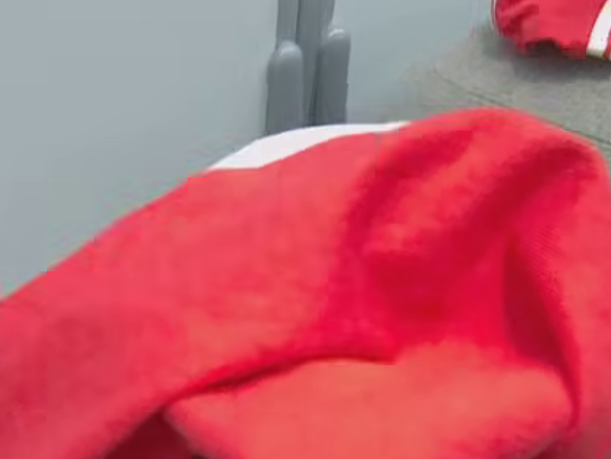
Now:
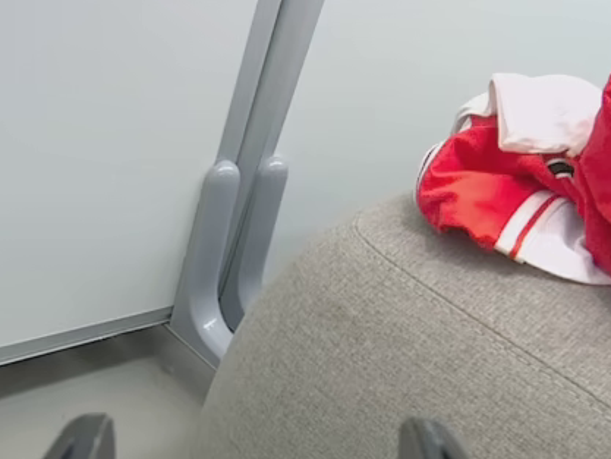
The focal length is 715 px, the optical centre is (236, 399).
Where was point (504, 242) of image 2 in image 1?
[596, 43]
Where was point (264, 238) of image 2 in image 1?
[339, 115]
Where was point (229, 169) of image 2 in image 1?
[291, 50]
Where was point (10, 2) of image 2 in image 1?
out of view
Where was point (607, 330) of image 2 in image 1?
out of view
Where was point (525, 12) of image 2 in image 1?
out of view
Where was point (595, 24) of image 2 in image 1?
out of view
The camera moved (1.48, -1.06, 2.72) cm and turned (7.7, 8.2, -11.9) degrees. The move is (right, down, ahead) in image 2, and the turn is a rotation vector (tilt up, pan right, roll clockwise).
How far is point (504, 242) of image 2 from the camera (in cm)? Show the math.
Same point in image 1: (596, 43)
Lens distortion: too large to triangulate
Depth by eye ≈ 35.9 cm
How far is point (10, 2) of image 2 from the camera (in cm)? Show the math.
Same point in image 1: out of view, so can't triangulate
Depth by eye ≈ 44.5 cm
